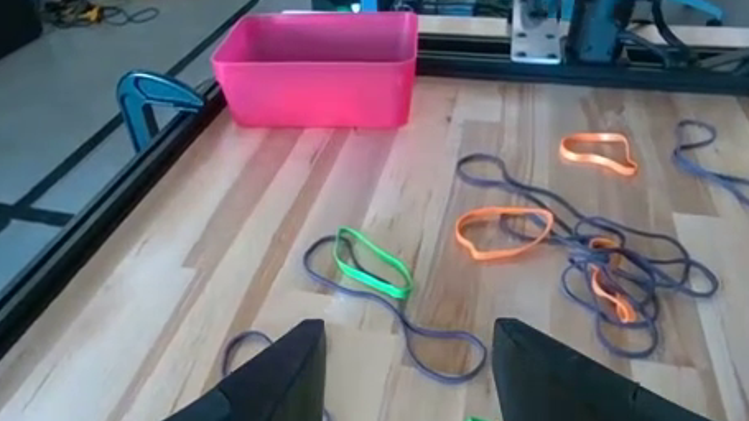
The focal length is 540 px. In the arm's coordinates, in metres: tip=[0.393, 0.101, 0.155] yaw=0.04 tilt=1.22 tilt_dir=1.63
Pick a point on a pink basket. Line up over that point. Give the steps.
Pink basket: pixel (315, 69)
Spot straight below the gripper: below the image
Gap right in the image: about -0.061 m
Gap up in the image: about 0.382 m
Image right, in the arm's axes = (cos(yaw), sin(yaw)) = (cos(0.04), sin(0.04)) = (0.999, 0.040)
Image up, in the arm's axes = (-sin(yaw), cos(yaw)) = (-0.040, 0.999)
Move = gap right * image right + gap up * image up = -0.061 * (0.999, 0.040) + 0.382 * (-0.040, 0.999) = (-0.076, 0.379) m
Goal = tip + move = (0.393, 0.101) + (-0.076, 0.379) = (0.317, 0.480) m
Distance to move = sqrt((-0.076)^2 + 0.379^2) = 0.387 m
Lined up already (within 0.02 m)? 0.387 >= 0.02, so no
